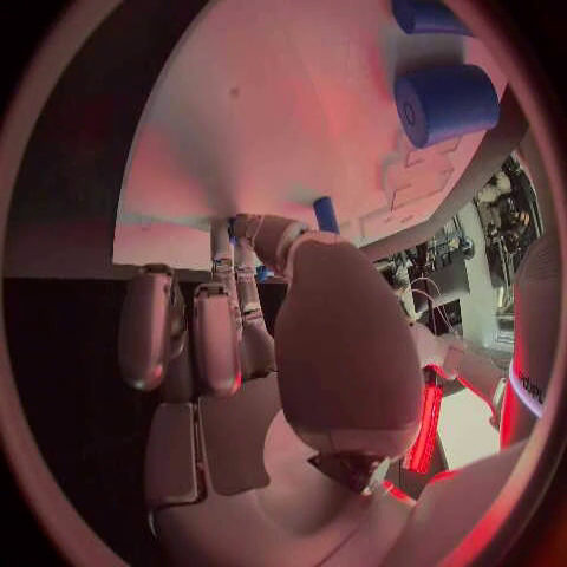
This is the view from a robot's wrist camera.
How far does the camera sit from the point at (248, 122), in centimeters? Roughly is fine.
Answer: Looks like 6 centimeters.
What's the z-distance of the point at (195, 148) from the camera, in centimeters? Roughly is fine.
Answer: Its depth is about 6 centimeters.
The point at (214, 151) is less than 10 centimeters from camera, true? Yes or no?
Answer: yes
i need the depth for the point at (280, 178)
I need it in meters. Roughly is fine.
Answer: Estimated at 0.10 meters.
